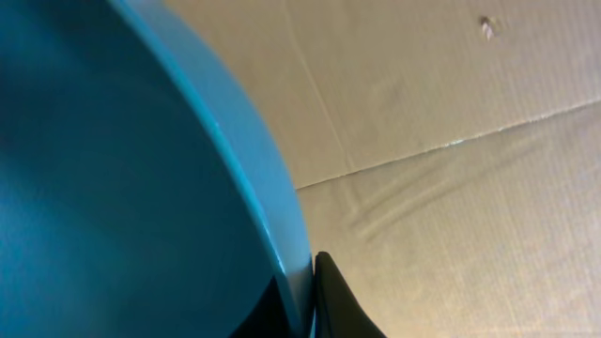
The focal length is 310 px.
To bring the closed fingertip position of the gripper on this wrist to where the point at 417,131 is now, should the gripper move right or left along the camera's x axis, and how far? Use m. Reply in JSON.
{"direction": "right", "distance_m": 0.145}

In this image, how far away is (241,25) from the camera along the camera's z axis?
40.9cm

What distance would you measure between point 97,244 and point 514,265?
1.475 feet

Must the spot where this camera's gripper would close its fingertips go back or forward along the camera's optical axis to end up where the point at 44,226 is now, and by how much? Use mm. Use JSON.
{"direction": "forward", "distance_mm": 41}

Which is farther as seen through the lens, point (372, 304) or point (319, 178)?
point (372, 304)

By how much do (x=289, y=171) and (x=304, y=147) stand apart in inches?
1.86

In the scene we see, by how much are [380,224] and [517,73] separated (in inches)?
9.55

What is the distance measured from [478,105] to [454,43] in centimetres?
7.2

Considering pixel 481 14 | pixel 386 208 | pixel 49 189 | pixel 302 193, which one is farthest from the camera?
pixel 302 193

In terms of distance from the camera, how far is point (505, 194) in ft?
1.168

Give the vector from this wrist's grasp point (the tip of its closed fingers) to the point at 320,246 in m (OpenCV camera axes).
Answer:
(0.037, 0.092, 0.394)

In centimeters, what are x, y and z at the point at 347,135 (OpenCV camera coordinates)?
(6.7, -4.2, 40.4)

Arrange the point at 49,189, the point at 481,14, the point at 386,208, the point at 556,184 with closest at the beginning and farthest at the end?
the point at 49,189
the point at 481,14
the point at 556,184
the point at 386,208

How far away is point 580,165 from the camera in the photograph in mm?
317

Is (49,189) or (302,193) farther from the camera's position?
(302,193)

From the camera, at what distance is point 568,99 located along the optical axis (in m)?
0.300

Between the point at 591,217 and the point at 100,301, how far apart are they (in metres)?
0.456

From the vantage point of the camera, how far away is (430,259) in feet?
1.393

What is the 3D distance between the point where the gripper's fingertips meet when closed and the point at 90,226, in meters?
0.100

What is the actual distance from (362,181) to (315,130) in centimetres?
9.7

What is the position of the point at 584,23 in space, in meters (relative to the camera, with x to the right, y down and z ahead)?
(0.260, -0.131, 0.275)

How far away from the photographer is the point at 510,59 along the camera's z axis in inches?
12.01

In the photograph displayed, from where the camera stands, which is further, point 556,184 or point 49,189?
point 556,184

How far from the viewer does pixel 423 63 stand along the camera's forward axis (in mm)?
337

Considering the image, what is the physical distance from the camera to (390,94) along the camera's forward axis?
1.195ft

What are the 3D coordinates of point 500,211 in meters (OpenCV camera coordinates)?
(0.244, 0.053, 0.365)

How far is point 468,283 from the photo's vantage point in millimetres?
416
